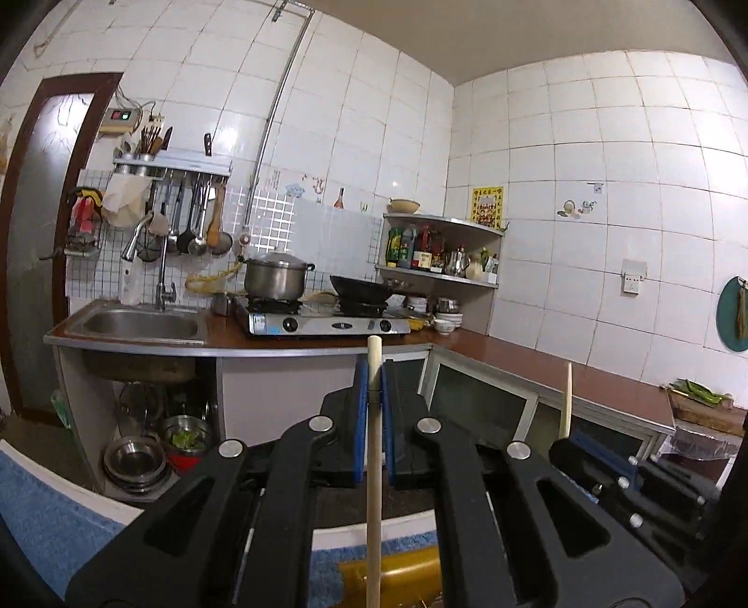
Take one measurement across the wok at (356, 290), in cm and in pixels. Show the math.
Physical size ≈ 26.3 cm
Endpoints: (333, 286), (390, 296)
Apparent size = sqrt((390 - 333)^2 + (296 - 286)^2) = 58 px
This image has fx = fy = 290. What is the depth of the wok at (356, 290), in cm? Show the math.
Distance = focal length * physical size / apparent size = 290 * 26.3 / 58 = 131.5 cm
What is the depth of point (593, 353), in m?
1.142
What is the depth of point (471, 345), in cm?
135.9
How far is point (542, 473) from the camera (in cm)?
5.1
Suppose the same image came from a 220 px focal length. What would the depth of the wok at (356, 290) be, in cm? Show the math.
Distance = focal length * physical size / apparent size = 220 * 26.3 / 58 = 99.8 cm
